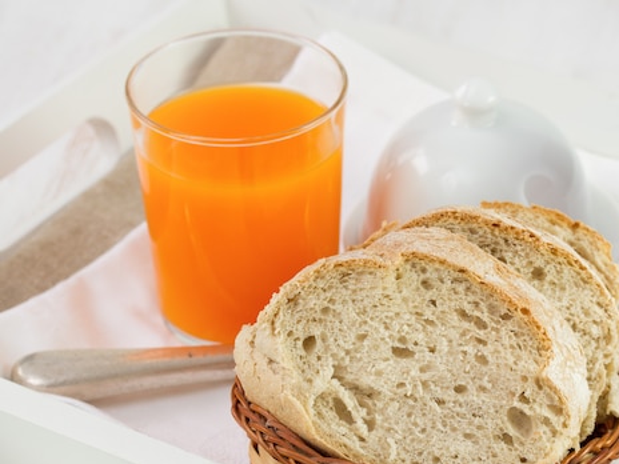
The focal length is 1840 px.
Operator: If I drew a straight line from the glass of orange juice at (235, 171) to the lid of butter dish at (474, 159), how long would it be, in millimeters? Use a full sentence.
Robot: Measured in 3D, the distance from the glass of orange juice at (235, 171) to the lid of butter dish at (474, 159) is 88 mm.
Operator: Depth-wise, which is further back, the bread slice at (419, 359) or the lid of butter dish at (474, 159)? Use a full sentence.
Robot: Between the bread slice at (419, 359) and the lid of butter dish at (474, 159), the object deeper in the scene is the lid of butter dish.
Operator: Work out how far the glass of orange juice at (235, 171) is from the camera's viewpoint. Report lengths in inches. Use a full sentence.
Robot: Relative to the camera, the glass of orange juice at (235, 171) sits at a depth of 24.4 in.
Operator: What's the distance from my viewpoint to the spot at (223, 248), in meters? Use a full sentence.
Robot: From the lens, the spot at (223, 248) is about 0.641 m away.
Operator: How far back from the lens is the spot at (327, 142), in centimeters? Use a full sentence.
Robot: Along the camera's viewing axis, the spot at (327, 142) is 63.8 cm out.
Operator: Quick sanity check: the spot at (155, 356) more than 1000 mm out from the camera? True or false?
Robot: False.
